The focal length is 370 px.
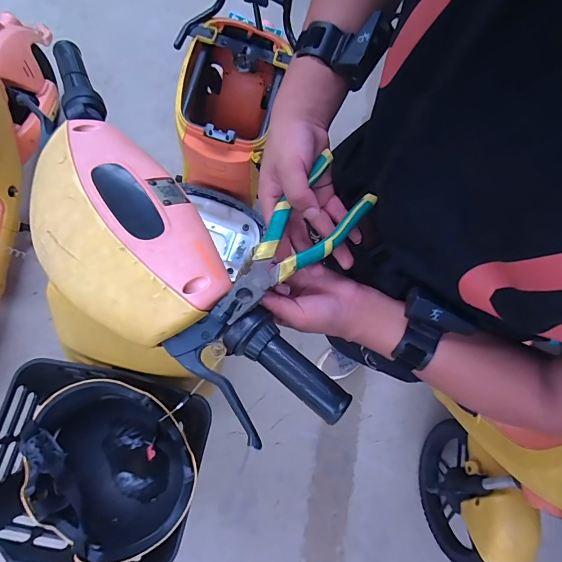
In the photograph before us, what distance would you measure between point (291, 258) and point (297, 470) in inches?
43.25

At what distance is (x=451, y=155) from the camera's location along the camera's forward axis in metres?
0.284

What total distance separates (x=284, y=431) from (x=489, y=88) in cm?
123.5

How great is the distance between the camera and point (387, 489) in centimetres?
125.8

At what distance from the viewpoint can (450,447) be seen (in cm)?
119.2

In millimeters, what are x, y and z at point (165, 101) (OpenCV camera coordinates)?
(-474, -736, 1531)

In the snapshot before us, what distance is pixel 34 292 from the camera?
140.4 centimetres

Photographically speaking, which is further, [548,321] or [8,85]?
[8,85]

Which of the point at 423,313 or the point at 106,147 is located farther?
the point at 106,147

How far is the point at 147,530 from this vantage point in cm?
54.3

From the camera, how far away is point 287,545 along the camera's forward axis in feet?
4.020

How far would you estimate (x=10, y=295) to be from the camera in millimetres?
1395

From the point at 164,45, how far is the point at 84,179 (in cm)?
147.2

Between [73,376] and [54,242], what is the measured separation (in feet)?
1.098

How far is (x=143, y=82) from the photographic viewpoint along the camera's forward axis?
1525 millimetres

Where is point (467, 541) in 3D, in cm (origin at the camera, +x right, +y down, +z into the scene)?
(52.5, 73.3, 104.9)

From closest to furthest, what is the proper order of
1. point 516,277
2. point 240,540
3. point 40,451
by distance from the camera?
point 516,277 → point 40,451 → point 240,540

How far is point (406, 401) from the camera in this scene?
1.341m

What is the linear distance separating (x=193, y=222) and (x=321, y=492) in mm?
1128

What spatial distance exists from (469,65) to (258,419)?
1.235m

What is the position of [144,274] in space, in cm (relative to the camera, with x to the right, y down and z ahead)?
(-13.7, -0.6, 37.2)

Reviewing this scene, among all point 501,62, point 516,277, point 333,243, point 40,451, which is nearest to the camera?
point 501,62

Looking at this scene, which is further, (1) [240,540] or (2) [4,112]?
(1) [240,540]
